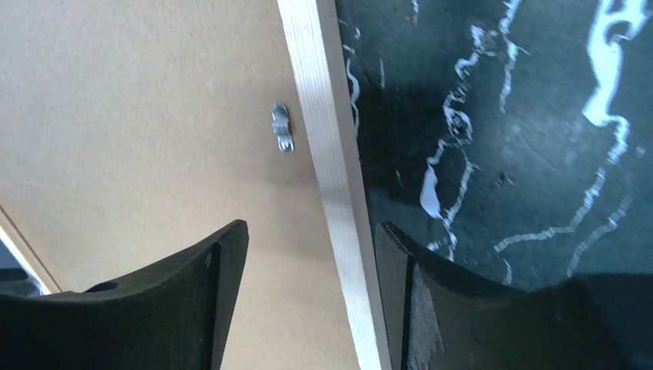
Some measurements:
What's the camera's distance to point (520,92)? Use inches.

5.0 inches

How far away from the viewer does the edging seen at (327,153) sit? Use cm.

14.9 centimeters

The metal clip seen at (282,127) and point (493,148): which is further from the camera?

the metal clip seen at (282,127)

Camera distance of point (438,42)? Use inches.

5.0 inches

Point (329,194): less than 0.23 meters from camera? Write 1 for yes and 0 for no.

1

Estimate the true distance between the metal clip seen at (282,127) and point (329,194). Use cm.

3.9 centimeters

